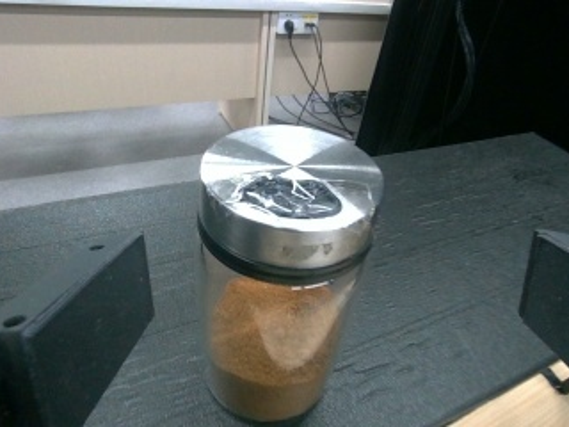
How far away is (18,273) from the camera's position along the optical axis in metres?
0.23

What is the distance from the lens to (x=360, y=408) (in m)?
0.16

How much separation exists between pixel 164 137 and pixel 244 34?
2.261 ft

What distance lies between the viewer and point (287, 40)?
5.255 feet

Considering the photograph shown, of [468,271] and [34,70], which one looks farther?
[34,70]

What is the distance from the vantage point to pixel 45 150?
5.701 ft

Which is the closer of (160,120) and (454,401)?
(454,401)

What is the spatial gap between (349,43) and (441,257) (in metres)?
1.67

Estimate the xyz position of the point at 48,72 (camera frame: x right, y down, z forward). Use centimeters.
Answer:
(-80.7, -48.5, 135.9)

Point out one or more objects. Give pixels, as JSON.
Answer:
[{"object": "jar", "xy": [287, 274]}]

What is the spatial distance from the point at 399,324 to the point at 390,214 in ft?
0.32

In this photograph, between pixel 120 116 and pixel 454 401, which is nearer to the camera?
pixel 454 401

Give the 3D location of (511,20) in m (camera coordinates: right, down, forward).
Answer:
(0.651, -0.554, 1.068)

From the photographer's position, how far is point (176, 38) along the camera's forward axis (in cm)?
143.3

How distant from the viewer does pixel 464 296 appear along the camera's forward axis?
0.721ft

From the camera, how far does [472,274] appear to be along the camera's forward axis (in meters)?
0.23

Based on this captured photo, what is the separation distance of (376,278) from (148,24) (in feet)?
4.75

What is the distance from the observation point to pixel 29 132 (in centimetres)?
182.8
